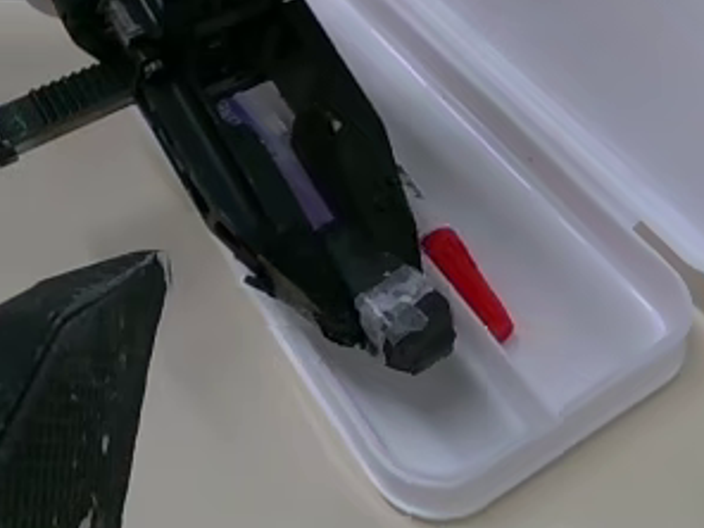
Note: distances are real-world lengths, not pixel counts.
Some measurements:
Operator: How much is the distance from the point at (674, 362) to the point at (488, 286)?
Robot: 1.9 in
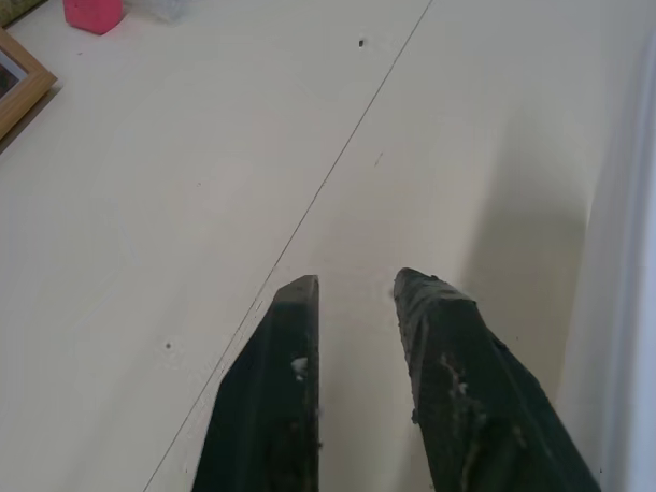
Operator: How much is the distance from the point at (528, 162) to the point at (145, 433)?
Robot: 9.8 in
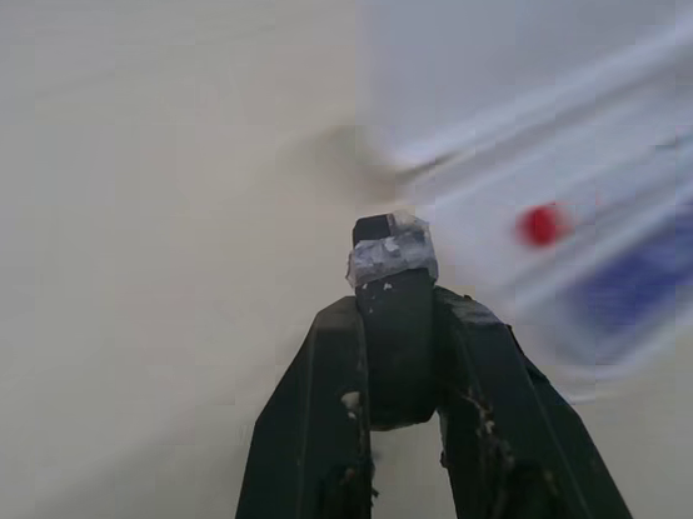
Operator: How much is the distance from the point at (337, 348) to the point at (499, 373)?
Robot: 0.9 in
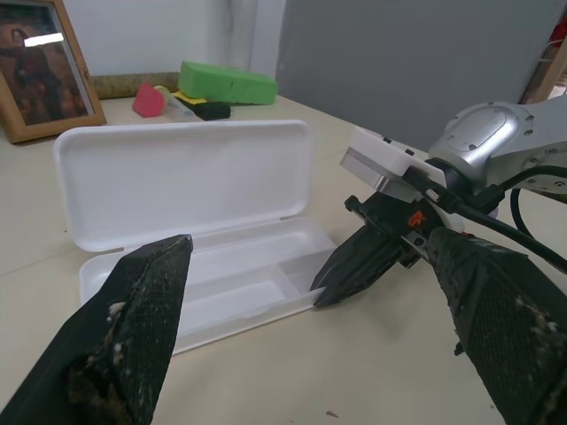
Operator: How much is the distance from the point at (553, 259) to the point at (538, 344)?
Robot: 6.6 in
